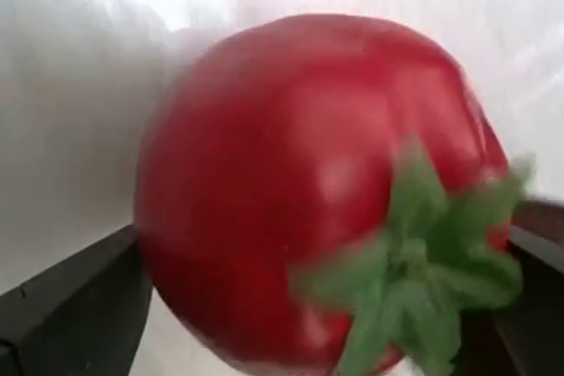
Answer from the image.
Fingertips: closer than 20 mm to the red toy tomato at x=295, y=188? no
